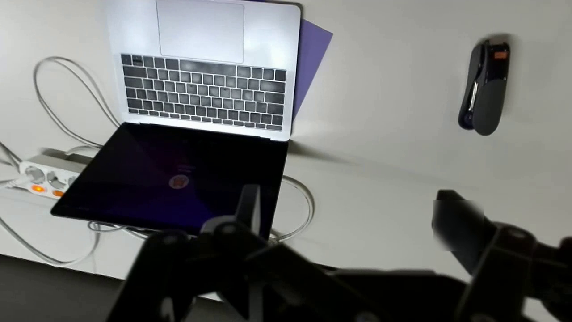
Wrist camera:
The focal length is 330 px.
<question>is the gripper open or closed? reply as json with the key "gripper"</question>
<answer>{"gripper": "open"}</answer>
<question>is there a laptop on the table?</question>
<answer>yes, there is</answer>
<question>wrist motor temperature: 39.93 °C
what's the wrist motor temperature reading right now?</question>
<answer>39.93 °C</answer>
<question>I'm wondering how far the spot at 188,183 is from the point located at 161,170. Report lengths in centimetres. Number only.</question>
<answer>5.4</answer>
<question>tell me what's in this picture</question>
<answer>an open laptop sits on a white table with a purple item under it, a white power strip and cables to the left, a black stapler to the right, and dark gripper parts along the bottom edge.</answer>
